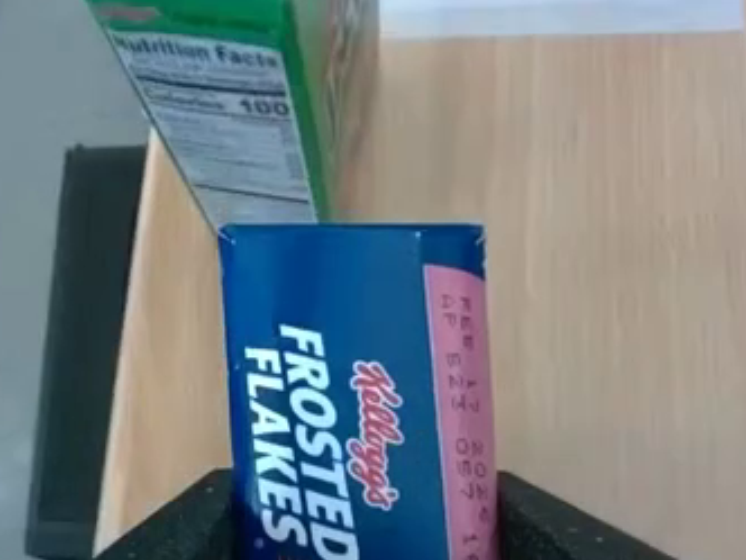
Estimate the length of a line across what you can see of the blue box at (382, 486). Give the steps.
Real size ≈ 3.2 cm
Edge pixels: (240, 488), (494, 486)
Size in pixels = √((494 - 240)² + (488 - 486)²) = 254 px
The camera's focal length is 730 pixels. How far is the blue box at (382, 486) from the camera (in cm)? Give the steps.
Distance from the camera = focal length × real size / size in pixels = 730 × 3.2 / 254 = 9.2 cm
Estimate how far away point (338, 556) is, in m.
0.088
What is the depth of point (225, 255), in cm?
9.7
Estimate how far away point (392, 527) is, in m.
0.089
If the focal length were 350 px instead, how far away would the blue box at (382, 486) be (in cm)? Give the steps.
Distance from the camera = focal length × real size / size in pixels = 350 × 3.2 / 254 = 4.4 cm
